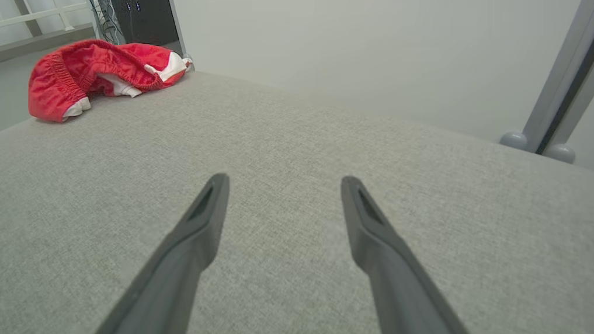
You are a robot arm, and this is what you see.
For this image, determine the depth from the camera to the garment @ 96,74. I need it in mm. 372 mm
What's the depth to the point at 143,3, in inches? 68 in
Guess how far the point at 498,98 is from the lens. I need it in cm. 49 cm
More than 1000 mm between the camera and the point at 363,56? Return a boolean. false
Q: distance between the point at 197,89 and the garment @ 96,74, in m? 0.13 m
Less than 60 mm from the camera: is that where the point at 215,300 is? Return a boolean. false
